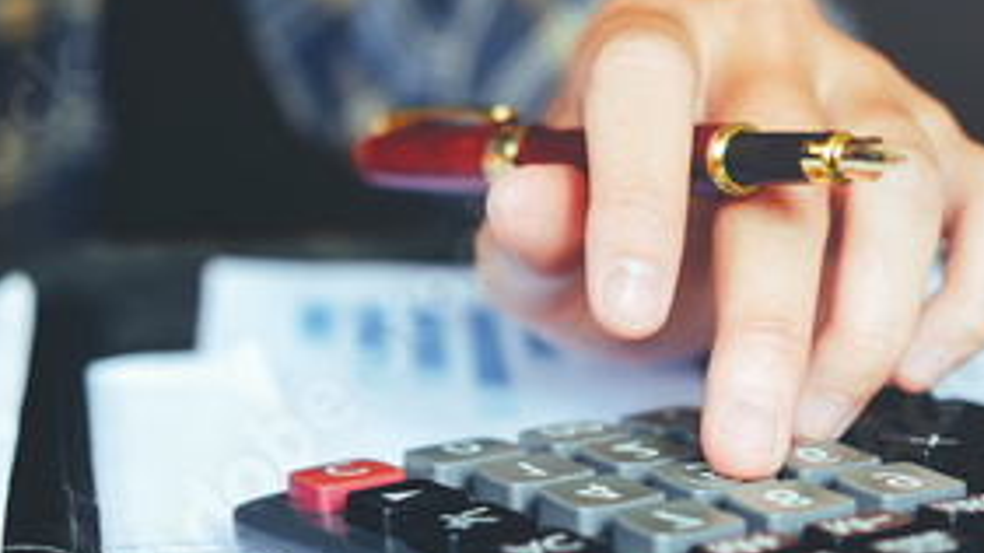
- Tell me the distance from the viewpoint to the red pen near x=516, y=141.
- approx. 51.6 cm
